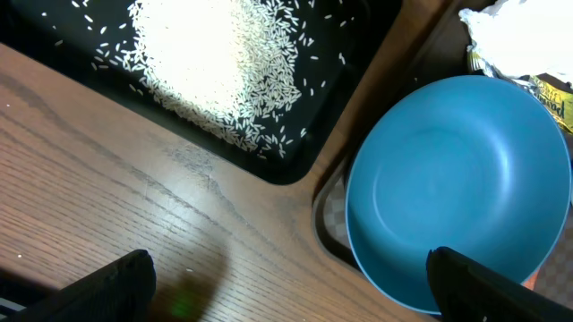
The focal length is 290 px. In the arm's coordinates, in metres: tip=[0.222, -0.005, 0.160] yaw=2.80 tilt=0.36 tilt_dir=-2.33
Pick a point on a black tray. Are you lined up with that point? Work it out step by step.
Black tray: at (29, 35)
Where the gripper would land: (260, 179)
Error right in the picture ≈ -0.176 m
Error up in the picture ≈ 0.114 m
Picture right, in the arm's axes = (cos(yaw), sin(yaw)) = (cos(2.80), sin(2.80)) = (-0.942, 0.335)
Picture up, in the arm's axes = (-sin(yaw), cos(yaw)) = (-0.335, -0.942)
Move = error right × picture right + error up × picture up = -0.176 × (-0.942, 0.335) + 0.114 × (-0.335, -0.942) = (0.128, -0.166) m
Goal = tip + move = (0.222, -0.005) + (0.128, -0.166) = (0.350, -0.171) m
Length of the move = √(0.128² + (-0.166)²) = 0.210 m
Lined up (within 0.02 m)? 0.210 ≥ 0.02, so no
